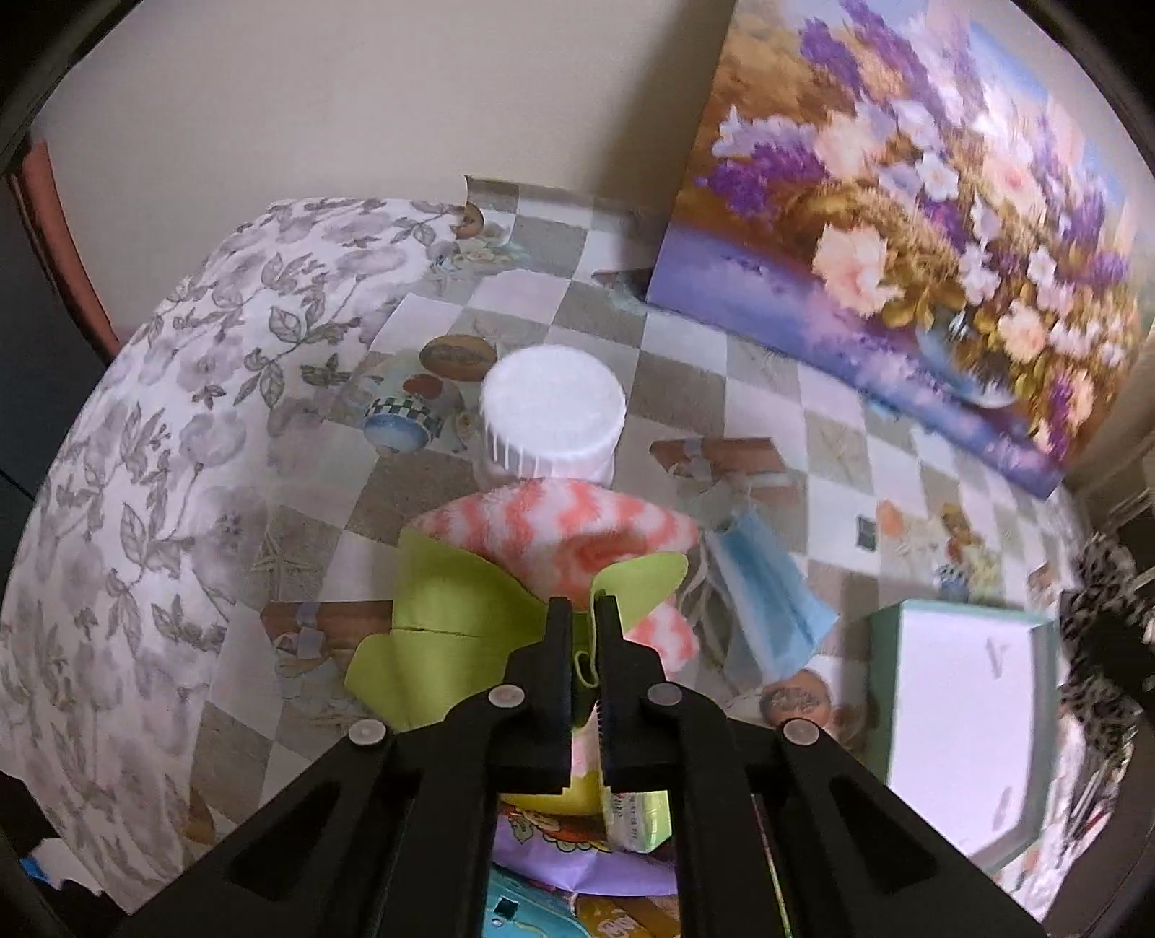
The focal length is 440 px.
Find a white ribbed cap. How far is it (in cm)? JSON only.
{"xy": [551, 415], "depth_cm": 14.4}
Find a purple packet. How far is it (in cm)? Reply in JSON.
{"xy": [548, 858], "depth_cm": 11.9}
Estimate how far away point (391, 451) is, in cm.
24.2
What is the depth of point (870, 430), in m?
0.310
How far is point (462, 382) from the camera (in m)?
0.271
